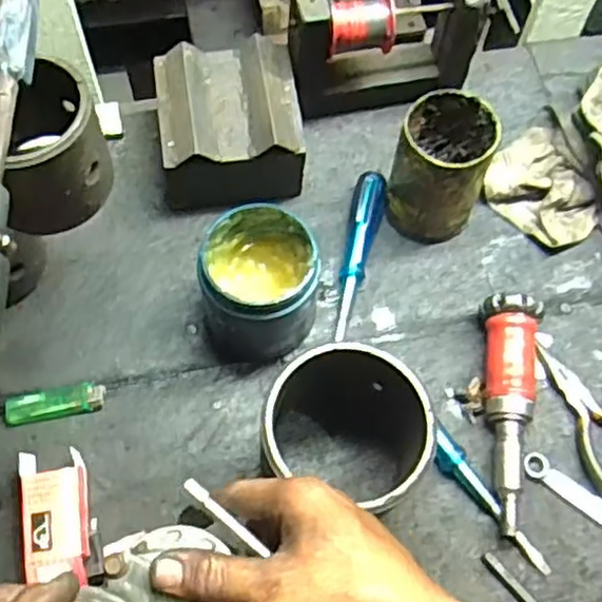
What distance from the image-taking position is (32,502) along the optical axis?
1.706ft

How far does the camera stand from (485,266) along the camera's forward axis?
0.654m

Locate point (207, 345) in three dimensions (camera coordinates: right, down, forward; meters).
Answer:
(-0.079, 0.037, 0.612)

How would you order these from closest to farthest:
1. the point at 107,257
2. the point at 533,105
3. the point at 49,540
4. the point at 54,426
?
the point at 49,540, the point at 54,426, the point at 107,257, the point at 533,105

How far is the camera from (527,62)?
2.506 feet

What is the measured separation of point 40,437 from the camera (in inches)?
22.73

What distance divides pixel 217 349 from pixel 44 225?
0.197 m

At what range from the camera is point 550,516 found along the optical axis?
22.16 inches

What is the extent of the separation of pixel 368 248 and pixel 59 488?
1.062 feet

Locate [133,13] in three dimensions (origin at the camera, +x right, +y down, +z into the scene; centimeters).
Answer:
(-47.2, -80.9, 202.6)

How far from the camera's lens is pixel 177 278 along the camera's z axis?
0.640m

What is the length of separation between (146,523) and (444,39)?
0.482 m

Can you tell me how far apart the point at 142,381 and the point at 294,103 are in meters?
0.267

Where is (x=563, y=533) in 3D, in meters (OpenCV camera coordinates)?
(0.194, 0.173, 0.559)

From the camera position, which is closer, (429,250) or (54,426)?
(54,426)

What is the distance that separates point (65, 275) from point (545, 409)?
41.6 centimetres

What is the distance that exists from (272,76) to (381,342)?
0.245 m

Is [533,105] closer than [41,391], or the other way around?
[41,391]

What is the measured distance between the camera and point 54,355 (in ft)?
1.980

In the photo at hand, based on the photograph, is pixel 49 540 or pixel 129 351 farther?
pixel 129 351

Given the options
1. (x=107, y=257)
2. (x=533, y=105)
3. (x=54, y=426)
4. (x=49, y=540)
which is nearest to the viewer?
(x=49, y=540)

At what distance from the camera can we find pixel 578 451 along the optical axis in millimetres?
587

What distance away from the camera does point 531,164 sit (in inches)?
26.97
